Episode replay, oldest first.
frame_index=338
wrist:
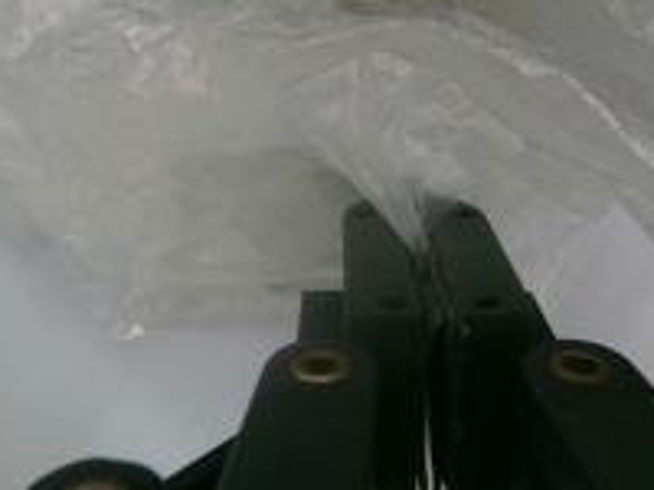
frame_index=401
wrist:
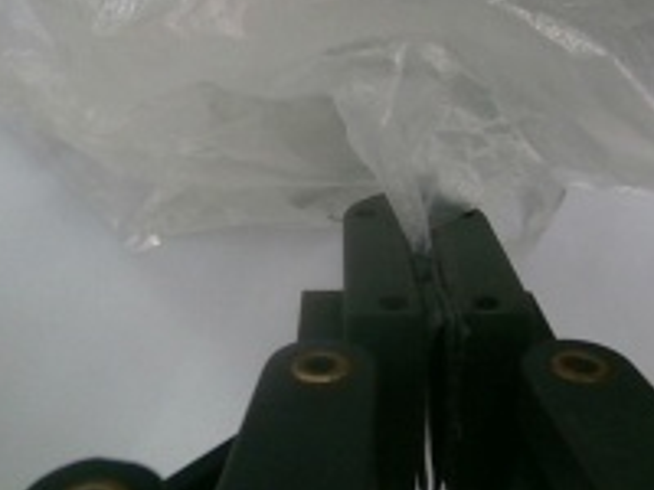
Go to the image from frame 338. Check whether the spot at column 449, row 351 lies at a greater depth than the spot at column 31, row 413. No
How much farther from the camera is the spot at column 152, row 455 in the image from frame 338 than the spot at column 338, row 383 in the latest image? 0.134 m
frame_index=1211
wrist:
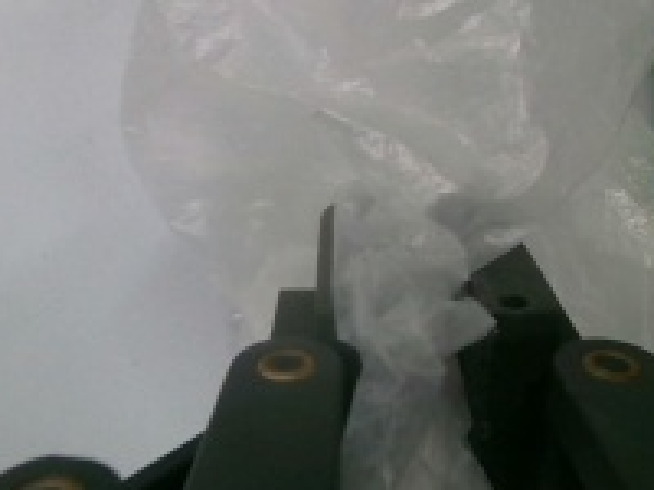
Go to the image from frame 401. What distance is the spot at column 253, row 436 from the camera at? Around 0.063 m
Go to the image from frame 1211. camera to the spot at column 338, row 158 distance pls Around 0.123 m
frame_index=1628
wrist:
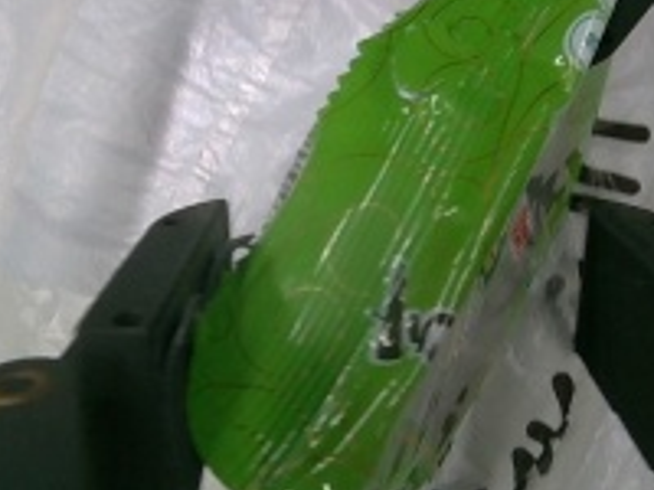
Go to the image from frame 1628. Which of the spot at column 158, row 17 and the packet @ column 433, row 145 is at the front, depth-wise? The packet @ column 433, row 145
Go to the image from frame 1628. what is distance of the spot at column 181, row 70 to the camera Around 0.235 m
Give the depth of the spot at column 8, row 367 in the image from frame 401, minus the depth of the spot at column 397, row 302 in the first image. 0.100 m
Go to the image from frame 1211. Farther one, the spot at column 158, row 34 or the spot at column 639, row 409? The spot at column 158, row 34
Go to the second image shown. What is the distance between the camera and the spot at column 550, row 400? Around 0.067 m
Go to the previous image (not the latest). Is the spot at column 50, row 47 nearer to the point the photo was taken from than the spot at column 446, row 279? No
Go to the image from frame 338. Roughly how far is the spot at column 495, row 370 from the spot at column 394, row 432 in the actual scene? Around 0.014 m
